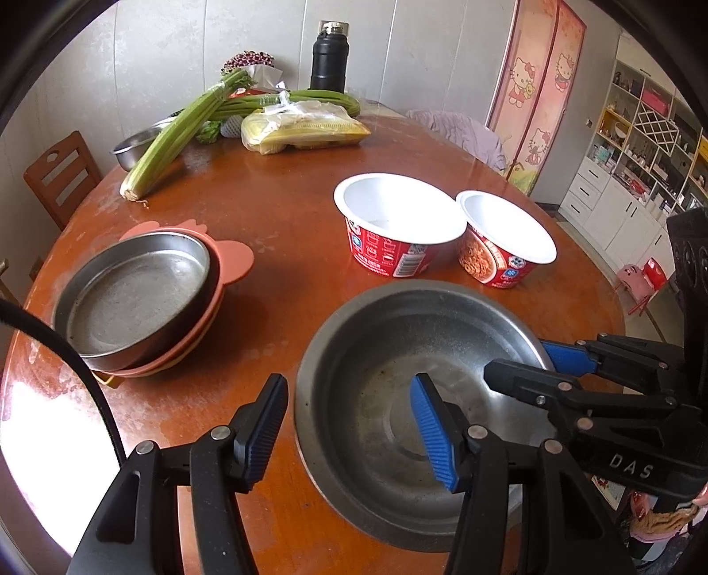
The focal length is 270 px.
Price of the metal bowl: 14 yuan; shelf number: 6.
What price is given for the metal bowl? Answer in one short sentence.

The metal bowl is priced at 14 yuan.

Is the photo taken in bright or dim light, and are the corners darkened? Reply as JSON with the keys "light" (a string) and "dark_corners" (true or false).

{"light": "bright", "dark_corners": true}

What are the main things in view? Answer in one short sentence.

There are metal basins, paper tubs, green vegetables, a plastic bag, a black flask, a wooden chair, a table, cabinets and black gripper parts.

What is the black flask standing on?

The table

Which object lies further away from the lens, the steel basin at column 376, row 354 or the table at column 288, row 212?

the table

